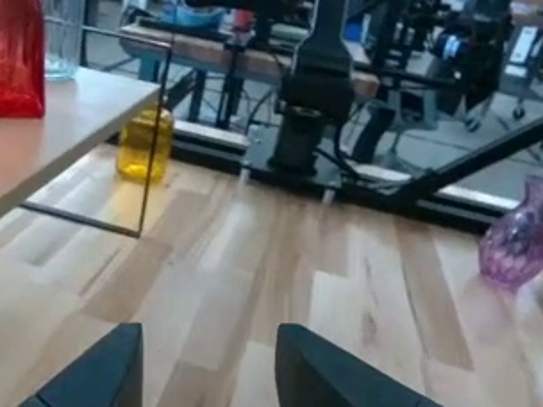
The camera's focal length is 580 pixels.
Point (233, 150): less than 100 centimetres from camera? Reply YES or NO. YES
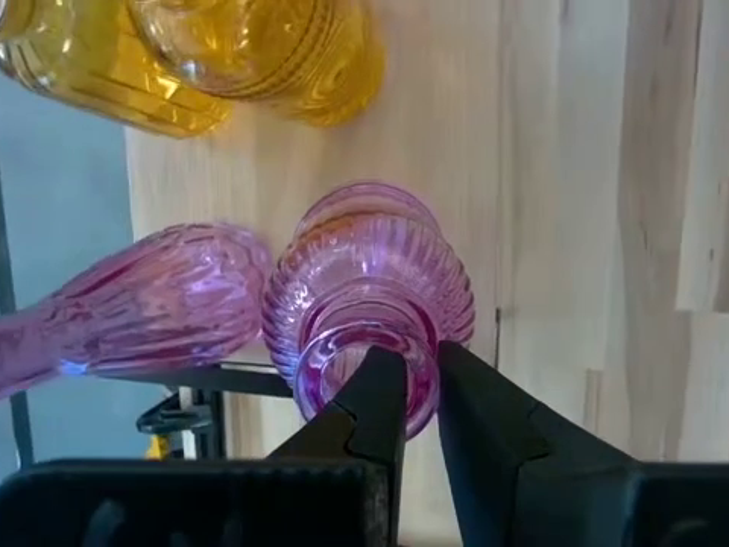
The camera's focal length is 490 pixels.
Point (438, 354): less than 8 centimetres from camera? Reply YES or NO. NO
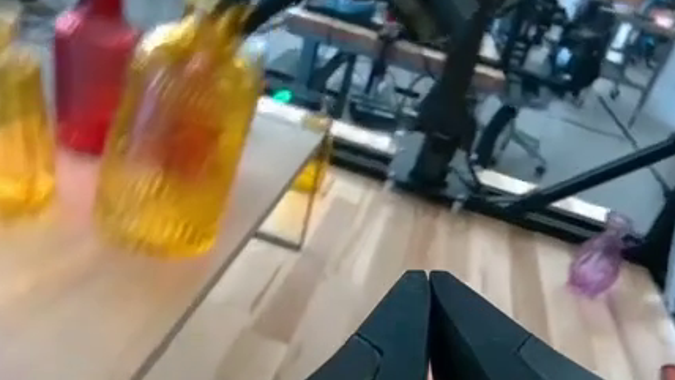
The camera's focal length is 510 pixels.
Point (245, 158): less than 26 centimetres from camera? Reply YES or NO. NO
